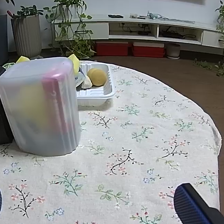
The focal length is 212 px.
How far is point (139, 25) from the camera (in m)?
1.920
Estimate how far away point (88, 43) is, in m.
1.866
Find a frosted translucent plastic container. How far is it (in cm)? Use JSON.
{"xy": [39, 105], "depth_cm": 27.1}
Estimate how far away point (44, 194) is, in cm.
25.7
